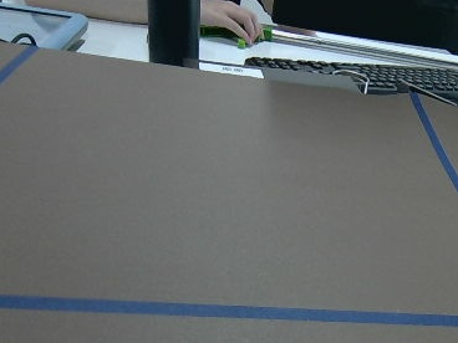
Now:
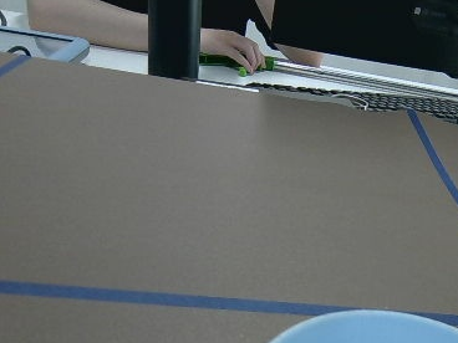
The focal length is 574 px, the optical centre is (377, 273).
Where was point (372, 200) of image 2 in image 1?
[380, 197]
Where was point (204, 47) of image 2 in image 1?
[202, 20]
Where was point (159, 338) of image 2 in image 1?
out of view
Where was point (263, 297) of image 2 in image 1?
[285, 305]
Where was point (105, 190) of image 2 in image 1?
[128, 197]
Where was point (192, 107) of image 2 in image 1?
[200, 99]
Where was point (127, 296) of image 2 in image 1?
[162, 308]
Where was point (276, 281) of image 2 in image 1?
[296, 287]
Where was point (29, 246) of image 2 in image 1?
[66, 260]
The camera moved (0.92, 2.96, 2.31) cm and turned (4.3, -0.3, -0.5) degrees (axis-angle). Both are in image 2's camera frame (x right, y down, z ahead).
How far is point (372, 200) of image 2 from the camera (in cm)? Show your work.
In image 1: (380, 197)
Lens distortion: small
Without the rotation = (380, 197) rotated by (-4.3, 0.3, 0.5) degrees = (383, 241)
Disparity in y = 241 − 200 = 41 px
Pixels from centre = 241 − 273 = -32 px
Depth = (focal length × move down − pixels from centre × move ahead) / disparity = (574 × 2.96 − (-32) × 2.31) / 41 = (1699.04 − (-73.92)) / 41 = 1772.96 / 41 = 43.2 cm
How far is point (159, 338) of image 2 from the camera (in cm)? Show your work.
In image 1: out of view, so can't triangulate
Estimated depth ≈ 25.9 cm
